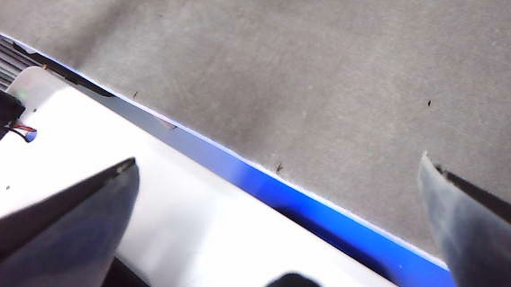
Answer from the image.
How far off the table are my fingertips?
roughly 26.0cm
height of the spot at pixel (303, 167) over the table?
roughly 0.0cm
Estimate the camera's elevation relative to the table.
roughly 38.6cm
